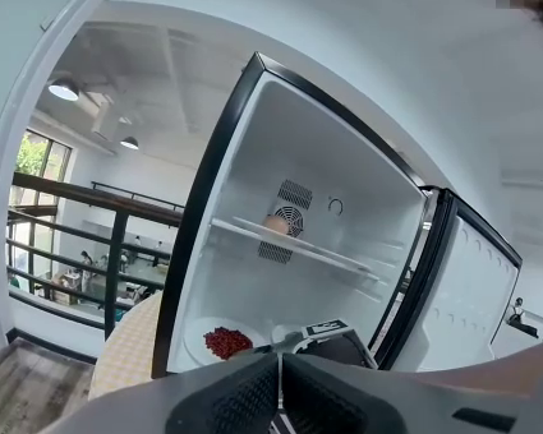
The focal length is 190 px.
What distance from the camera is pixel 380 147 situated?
295 millimetres

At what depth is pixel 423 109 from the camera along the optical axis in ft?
4.691

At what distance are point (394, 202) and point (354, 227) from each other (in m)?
0.134

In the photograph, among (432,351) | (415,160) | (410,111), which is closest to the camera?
(432,351)

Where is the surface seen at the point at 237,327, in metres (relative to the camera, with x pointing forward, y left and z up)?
(0.353, 0.074, -0.227)

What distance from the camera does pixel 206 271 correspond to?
16.40 inches

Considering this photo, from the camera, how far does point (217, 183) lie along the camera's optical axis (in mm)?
220

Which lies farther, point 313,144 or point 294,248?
point 313,144

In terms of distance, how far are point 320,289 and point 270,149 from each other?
1.282 ft

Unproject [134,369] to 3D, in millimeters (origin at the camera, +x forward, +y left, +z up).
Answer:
(227, 244, -251)

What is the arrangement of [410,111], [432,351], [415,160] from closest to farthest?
[432,351] < [410,111] < [415,160]

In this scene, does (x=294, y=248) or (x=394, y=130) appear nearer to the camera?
(x=294, y=248)

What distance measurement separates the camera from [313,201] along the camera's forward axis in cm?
50.2

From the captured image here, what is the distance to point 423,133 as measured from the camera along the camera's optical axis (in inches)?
56.73

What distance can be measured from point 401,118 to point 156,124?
5415 mm

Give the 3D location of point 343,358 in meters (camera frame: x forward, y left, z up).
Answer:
(0.185, -0.088, -0.168)

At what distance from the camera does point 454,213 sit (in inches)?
11.85

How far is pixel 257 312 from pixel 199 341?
210 mm

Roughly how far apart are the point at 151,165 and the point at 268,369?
6037mm

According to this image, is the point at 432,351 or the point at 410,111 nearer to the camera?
the point at 432,351

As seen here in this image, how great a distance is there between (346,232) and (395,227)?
150 millimetres

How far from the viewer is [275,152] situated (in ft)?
1.366

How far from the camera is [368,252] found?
1.416ft
